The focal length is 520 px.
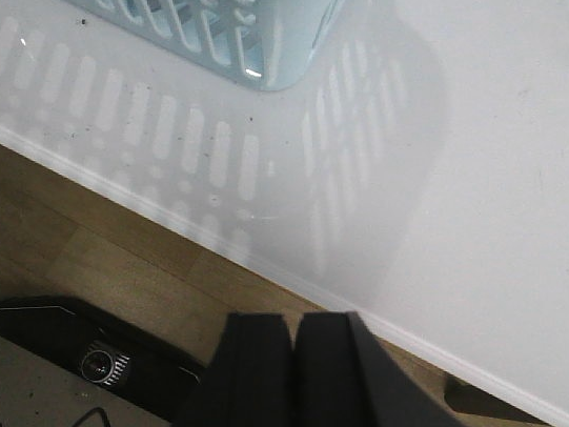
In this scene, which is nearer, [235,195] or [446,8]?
[235,195]

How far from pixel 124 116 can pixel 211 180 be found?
6.9cm

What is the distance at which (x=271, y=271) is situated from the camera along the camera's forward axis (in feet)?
1.008

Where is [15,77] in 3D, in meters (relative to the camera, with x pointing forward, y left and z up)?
(0.326, 0.168, 0.085)

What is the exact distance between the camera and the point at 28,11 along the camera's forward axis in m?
0.338

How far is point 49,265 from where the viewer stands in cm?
109.8

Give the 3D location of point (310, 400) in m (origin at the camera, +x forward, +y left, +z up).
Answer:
(0.085, -0.004, -0.031)

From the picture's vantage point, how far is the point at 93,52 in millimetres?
333

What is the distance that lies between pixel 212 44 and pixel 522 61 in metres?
0.208

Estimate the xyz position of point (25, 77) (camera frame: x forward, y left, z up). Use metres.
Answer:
(0.327, 0.162, 0.085)

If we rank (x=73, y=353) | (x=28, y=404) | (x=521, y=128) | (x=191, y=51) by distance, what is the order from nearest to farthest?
(x=191, y=51) < (x=521, y=128) < (x=28, y=404) < (x=73, y=353)

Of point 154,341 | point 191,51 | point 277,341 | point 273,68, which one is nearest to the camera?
point 277,341

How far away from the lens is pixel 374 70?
343mm

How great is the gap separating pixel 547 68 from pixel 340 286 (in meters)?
0.204

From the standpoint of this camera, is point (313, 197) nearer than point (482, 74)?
Yes

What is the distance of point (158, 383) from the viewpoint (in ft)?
3.206

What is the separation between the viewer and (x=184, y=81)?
0.332 metres

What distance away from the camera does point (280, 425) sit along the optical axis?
0.077 meters

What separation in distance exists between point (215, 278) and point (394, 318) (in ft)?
2.709

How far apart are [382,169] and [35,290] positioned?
0.972 metres

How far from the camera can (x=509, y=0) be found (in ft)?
1.186

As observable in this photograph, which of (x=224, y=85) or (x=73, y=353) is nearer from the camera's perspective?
(x=224, y=85)

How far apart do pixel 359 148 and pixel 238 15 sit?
122 millimetres
